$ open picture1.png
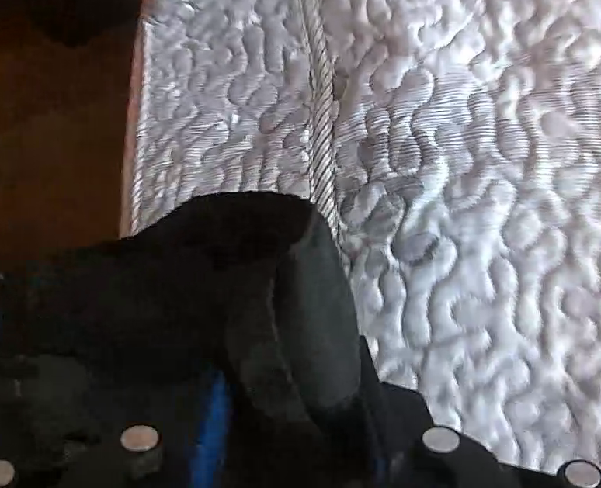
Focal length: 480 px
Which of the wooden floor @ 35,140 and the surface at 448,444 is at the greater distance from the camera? The wooden floor @ 35,140.
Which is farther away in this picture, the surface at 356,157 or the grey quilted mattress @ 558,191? The surface at 356,157.
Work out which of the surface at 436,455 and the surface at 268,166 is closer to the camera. The surface at 436,455.
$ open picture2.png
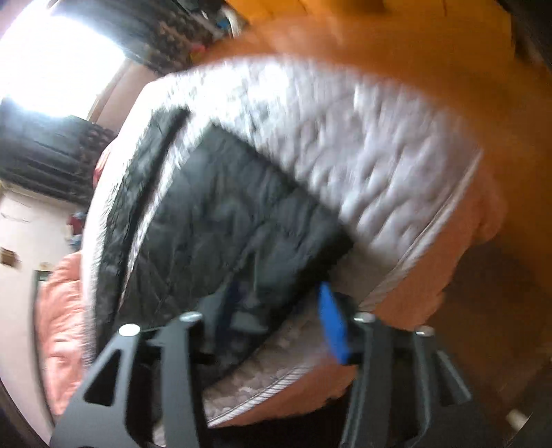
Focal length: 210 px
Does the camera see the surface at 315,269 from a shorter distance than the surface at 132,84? Yes.
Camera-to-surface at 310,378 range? 11.2cm.
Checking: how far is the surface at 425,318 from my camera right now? 9.5cm.
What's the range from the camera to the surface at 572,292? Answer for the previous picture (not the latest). 23.0cm.
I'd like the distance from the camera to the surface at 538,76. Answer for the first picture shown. 24.4cm.
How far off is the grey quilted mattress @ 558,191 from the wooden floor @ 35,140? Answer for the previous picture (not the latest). 117.1cm.
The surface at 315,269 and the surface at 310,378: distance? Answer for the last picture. 7.5cm.
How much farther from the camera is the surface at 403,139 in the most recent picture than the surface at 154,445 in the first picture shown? 2.8cm.
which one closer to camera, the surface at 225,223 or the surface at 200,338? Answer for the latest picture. The surface at 200,338.
